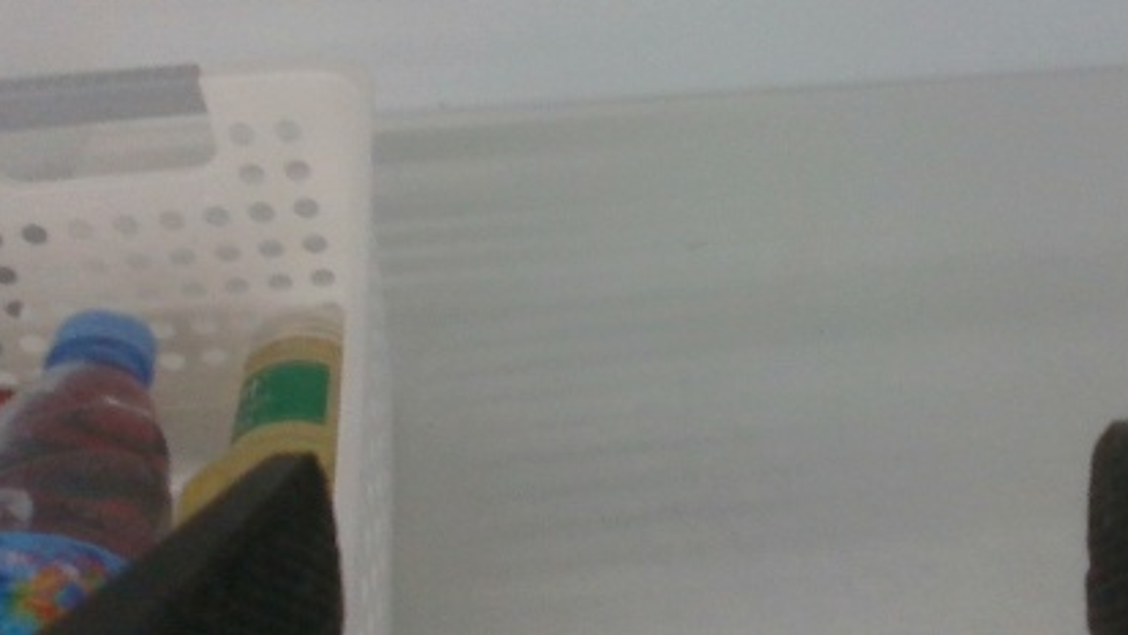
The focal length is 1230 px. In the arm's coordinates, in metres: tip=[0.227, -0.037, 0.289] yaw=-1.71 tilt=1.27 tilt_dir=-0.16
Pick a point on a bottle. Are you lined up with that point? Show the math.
Bottle: pixel (53, 505)
Going straight down, the gripper lands: below the picture
Error right in the picture ~ -0.165 m
Error up in the picture ~ 0.136 m
Picture right, in the arm's axes = (cos(yaw), sin(yaw)) = (cos(-1.71), sin(-1.71)) = (-0.139, -0.990)
Picture up, in the arm's axes = (-sin(yaw), cos(yaw)) = (0.990, -0.139)
Move = error right * picture right + error up * picture up = -0.165 * (-0.139, -0.990) + 0.136 * (0.990, -0.139) = (0.158, 0.144) m
Goal = tip + move = (0.227, -0.037) + (0.158, 0.144) = (0.385, 0.107) m
Distance to move = sqrt(0.158**2 + 0.144**2) = 0.214 m
Lined up (within 0.02 m)? 0.214 >= 0.02, so no
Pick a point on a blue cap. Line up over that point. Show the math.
Blue cap: pixel (102, 336)
Going straight down, the gripper lands: below the picture
Error right in the picture ~ -0.185 m
Error up in the picture ~ 0.216 m
Picture right, in the arm's axes = (cos(yaw), sin(yaw)) = (cos(-1.71), sin(-1.71)) = (-0.139, -0.990)
Picture up, in the arm's axes = (-sin(yaw), cos(yaw)) = (0.990, -0.139)
Move = error right * picture right + error up * picture up = -0.185 * (-0.139, -0.990) + 0.216 * (0.990, -0.139) = (0.240, 0.153) m
Goal = tip + move = (0.227, -0.037) + (0.240, 0.153) = (0.467, 0.116) m
Distance to move = sqrt(0.240**2 + 0.153**2) = 0.285 m
Lined up to begin with (within 0.02 m)? 0.285 >= 0.02, so no
